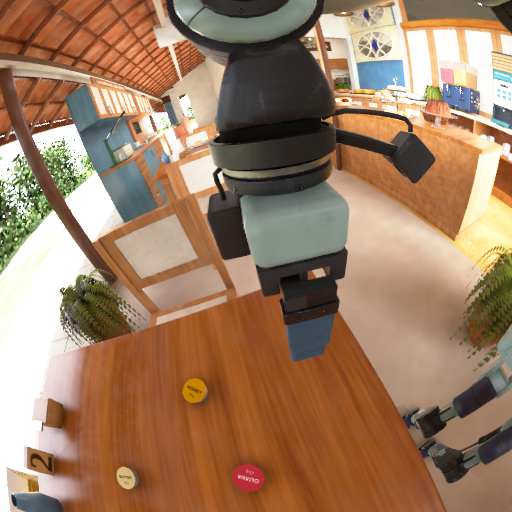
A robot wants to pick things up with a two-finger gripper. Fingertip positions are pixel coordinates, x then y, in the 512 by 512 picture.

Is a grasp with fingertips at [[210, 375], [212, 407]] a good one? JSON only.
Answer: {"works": false, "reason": "slips"}

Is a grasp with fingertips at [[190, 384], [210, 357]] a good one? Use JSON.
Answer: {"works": false, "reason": "finger_hits_object"}

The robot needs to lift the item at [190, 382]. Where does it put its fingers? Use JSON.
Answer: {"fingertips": [[189, 407], [205, 376]]}

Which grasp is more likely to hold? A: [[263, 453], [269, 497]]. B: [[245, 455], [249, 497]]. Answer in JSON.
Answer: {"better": "B", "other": "slips"}

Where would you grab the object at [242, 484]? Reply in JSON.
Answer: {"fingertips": [[238, 460], [263, 493]]}

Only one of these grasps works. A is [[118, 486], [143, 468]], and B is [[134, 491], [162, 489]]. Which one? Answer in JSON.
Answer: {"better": "A", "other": "finger_hits_object"}

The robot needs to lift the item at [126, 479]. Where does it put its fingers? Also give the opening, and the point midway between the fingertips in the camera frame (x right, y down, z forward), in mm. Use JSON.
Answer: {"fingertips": [[127, 462], [134, 493]], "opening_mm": 66, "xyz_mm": [-218, 386, 192]}

